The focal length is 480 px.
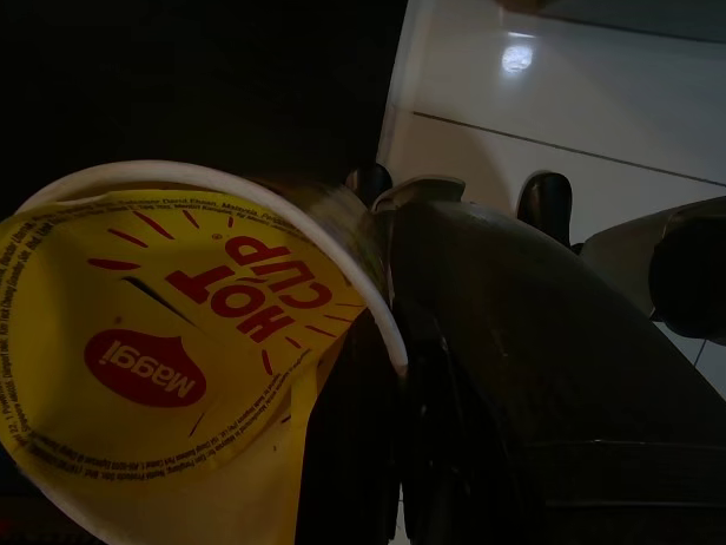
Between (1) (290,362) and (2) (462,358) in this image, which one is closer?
(2) (462,358)

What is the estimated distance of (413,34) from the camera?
1.864 ft

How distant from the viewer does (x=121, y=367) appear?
0.117 m

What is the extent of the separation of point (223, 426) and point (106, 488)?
33 millimetres

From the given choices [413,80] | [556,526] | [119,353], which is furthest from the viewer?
[413,80]

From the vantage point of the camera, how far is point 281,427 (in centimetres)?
13.2

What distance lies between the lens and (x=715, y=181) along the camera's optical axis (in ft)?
2.127

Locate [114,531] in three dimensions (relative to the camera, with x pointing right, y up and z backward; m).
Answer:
(-0.054, -0.056, -0.103)

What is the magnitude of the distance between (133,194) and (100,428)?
6.2 centimetres

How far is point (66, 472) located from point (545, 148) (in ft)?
2.067

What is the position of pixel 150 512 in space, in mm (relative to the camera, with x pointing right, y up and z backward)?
(-50, -56, -111)

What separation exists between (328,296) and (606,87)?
599 millimetres

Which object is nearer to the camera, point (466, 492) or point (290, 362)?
point (466, 492)

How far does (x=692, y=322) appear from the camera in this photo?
0.992 ft

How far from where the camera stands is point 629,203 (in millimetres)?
646

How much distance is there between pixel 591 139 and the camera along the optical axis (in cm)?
61.1

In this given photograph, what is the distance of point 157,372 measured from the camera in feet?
0.410

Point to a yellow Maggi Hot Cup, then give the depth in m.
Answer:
[157, 353], 0.124 m
